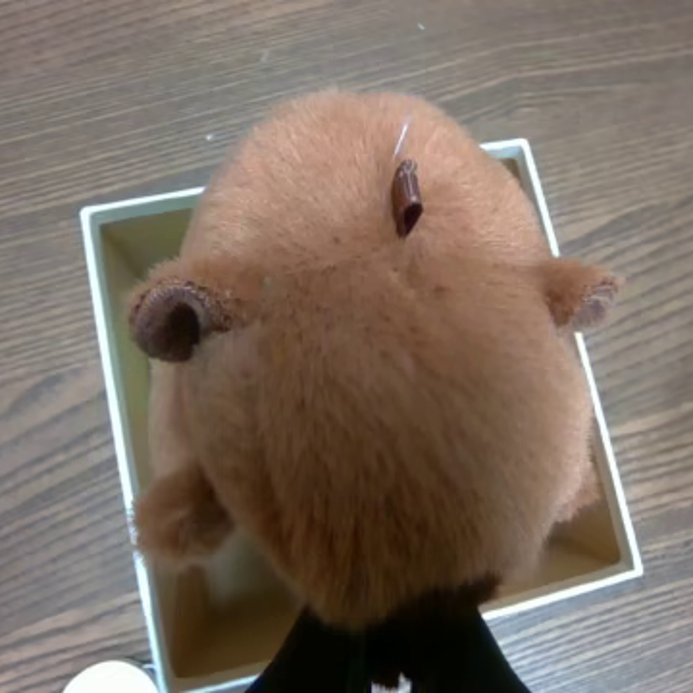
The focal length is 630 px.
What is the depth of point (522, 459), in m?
0.078
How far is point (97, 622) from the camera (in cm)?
31.0
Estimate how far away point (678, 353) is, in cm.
37.1
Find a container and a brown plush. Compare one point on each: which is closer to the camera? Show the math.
Container: pixel (222, 607), depth ≈ 30.9 cm
Brown plush: pixel (370, 405), depth ≈ 7.3 cm
Depths: 7.3 < 30.9
Answer: brown plush
